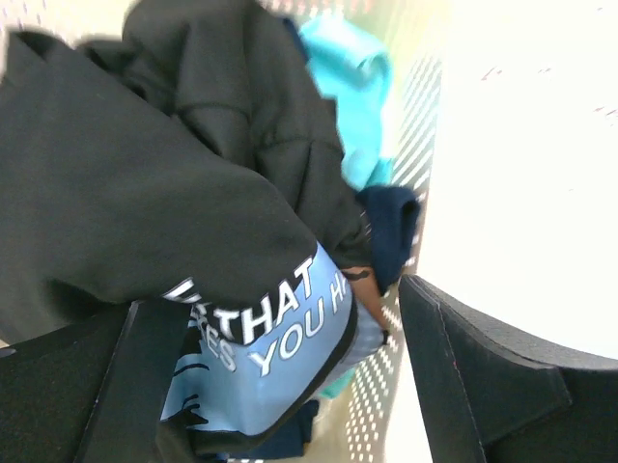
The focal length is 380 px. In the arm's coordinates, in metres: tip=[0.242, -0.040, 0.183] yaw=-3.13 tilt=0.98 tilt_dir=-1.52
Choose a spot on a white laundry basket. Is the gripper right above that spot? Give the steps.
White laundry basket: at (372, 424)
Going straight down, the gripper lands at: (294, 283)
Gap right in the picture ~ 0.034 m
Gap up in the picture ~ -0.070 m
Picture right, in the arm's axes = (cos(yaw), sin(yaw)) = (cos(-3.13), sin(-3.13)) = (-1.000, -0.012)
Picture up, in the arm's axes = (-sin(yaw), cos(yaw)) = (0.012, -1.000)
Move = gap right * picture right + gap up * picture up = 0.034 * (-1.000, -0.012) + (-0.070) * (0.012, -1.000) = (-0.035, 0.070) m
New position = tip + move = (0.242, -0.040) + (-0.035, 0.070) = (0.207, 0.030) m
Length of the move = sqrt((-0.035)**2 + 0.070**2) = 0.078 m
Lined up (within 0.02 m)? 0.078 >= 0.02, so no
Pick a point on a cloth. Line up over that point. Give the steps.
Cloth: at (351, 67)
Going straight down, the gripper lands at: (294, 283)
Gap right in the picture ~ 0.031 m
Gap up in the picture ~ 0.160 m
Picture right, in the arm's axes = (cos(yaw), sin(yaw)) = (cos(-3.13), sin(-3.13)) = (-1.000, -0.012)
Picture up, in the arm's axes = (-sin(yaw), cos(yaw)) = (0.012, -1.000)
Move = gap right * picture right + gap up * picture up = 0.031 * (-1.000, -0.012) + 0.160 * (0.012, -1.000) = (-0.029, -0.160) m
New position = tip + move = (0.242, -0.040) + (-0.029, -0.160) = (0.213, -0.200) m
Length of the move = sqrt((-0.029)**2 + (-0.160)**2) = 0.163 m
Lined up before moving (within 0.02 m)? 0.163 >= 0.02, so no
